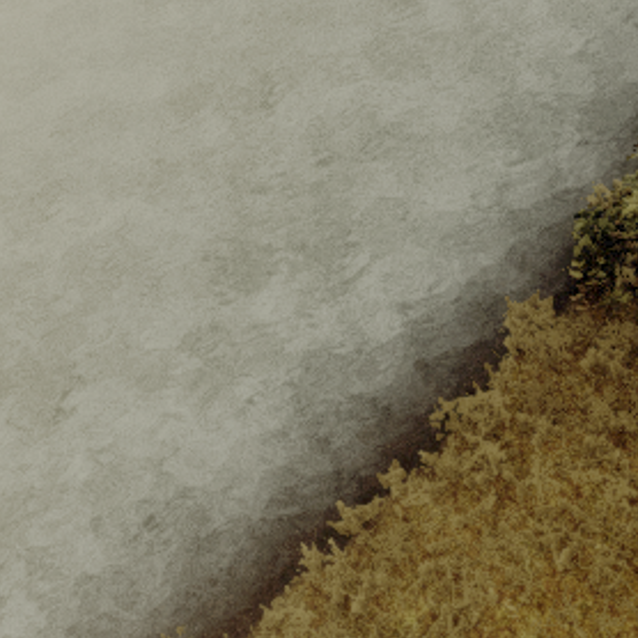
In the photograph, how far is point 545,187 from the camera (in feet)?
36.2

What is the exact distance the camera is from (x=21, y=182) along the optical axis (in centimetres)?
1638

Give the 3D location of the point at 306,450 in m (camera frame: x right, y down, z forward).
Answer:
(-0.17, 1.75, 9.94)

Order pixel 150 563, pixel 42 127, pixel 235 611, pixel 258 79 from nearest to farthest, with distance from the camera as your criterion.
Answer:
pixel 235 611
pixel 150 563
pixel 258 79
pixel 42 127

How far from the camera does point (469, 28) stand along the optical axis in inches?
549

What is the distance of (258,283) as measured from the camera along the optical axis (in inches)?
478

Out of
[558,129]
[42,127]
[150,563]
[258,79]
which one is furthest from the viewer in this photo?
[42,127]

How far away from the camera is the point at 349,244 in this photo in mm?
11880

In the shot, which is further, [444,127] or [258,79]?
[258,79]

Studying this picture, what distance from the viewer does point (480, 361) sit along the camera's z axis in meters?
9.69

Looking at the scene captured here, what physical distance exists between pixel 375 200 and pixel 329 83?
3.63 metres

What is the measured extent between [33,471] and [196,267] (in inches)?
166

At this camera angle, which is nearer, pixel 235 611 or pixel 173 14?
pixel 235 611

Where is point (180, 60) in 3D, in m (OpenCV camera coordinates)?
(-3.26, -6.10, 17.02)

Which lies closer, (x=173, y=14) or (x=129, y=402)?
(x=129, y=402)

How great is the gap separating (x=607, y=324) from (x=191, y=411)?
5.99m

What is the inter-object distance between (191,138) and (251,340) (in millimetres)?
5674

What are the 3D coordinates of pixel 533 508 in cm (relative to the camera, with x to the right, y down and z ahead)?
(241, 210, 833)

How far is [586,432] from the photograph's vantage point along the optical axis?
27.5 ft

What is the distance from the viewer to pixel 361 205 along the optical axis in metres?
12.3

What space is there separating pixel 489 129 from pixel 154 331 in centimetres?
657

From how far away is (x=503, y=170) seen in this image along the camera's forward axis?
11557mm

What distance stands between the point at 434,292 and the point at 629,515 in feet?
13.2
